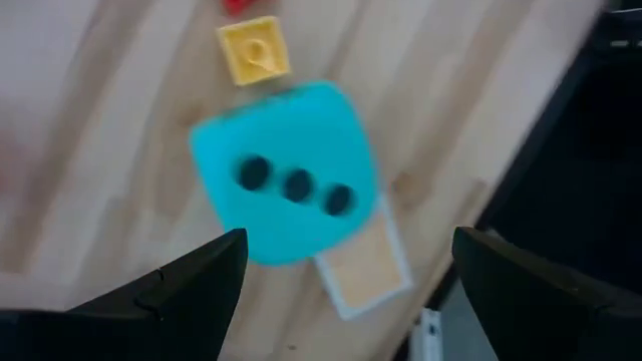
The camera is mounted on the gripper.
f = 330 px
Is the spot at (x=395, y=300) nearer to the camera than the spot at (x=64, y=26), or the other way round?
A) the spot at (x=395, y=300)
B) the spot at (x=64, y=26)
B)

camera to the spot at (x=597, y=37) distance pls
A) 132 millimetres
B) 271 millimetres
B)

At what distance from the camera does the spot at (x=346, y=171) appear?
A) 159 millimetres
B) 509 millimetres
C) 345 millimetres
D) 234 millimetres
A)

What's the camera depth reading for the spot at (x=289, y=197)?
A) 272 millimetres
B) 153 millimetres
B)

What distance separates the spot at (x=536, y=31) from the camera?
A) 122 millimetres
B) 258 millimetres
B)

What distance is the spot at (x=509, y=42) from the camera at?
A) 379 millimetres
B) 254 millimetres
B)

